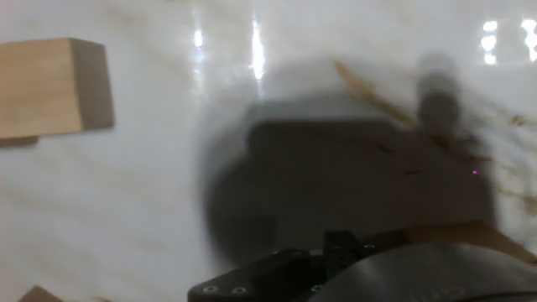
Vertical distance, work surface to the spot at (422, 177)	0.00 m
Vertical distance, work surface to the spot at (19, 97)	0.05 m
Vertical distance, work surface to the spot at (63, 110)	0.05 m
